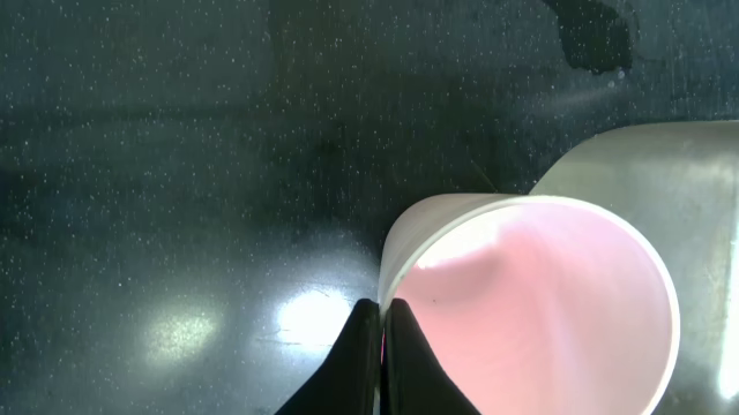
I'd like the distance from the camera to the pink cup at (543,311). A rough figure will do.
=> 0.12 m
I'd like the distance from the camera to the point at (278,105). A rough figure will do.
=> 0.16 m
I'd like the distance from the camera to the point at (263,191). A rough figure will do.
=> 0.16 m
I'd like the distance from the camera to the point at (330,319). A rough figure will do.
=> 0.17 m
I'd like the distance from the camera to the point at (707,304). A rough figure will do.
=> 0.21 m
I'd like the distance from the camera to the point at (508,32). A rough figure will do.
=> 0.17 m
